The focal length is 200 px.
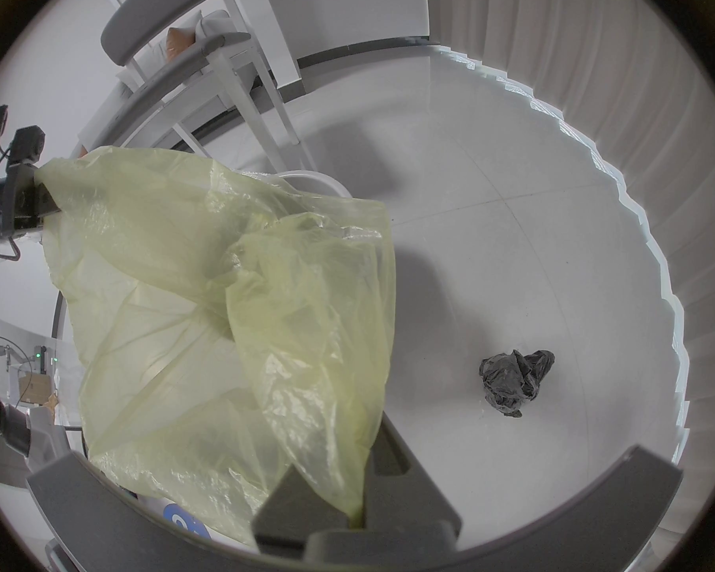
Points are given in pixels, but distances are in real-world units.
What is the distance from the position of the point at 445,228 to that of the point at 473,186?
0.566 feet

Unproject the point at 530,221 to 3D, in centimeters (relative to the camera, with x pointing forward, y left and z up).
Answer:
(41.8, -44.5, 16.9)

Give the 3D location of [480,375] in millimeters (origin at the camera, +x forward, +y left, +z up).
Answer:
(330, -231, -165)

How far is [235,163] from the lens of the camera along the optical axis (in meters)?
0.723

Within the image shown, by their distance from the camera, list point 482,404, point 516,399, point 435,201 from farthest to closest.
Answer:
point 435,201, point 482,404, point 516,399

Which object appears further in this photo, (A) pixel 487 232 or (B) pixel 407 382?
(A) pixel 487 232

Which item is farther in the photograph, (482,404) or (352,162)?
(352,162)

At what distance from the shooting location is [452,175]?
0.500 m

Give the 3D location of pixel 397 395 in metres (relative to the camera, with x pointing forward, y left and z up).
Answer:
(0.354, -0.076, -0.207)

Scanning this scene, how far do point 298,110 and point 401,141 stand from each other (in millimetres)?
616

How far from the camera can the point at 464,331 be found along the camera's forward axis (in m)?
0.370

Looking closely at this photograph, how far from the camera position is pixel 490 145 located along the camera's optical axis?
20.62 inches

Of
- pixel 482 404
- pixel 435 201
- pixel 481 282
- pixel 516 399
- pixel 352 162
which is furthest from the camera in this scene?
pixel 352 162

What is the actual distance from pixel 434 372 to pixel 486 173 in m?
0.550

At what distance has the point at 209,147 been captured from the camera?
872 mm

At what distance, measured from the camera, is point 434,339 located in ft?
1.236

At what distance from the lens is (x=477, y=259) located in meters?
0.413

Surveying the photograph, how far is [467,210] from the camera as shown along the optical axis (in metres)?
0.456

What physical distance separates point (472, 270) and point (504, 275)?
0.078 m

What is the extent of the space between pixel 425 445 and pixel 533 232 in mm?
543

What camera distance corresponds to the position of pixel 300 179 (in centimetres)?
24.2

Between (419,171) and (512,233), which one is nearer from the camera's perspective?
(512,233)

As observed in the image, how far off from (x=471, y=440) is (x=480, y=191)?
581 millimetres
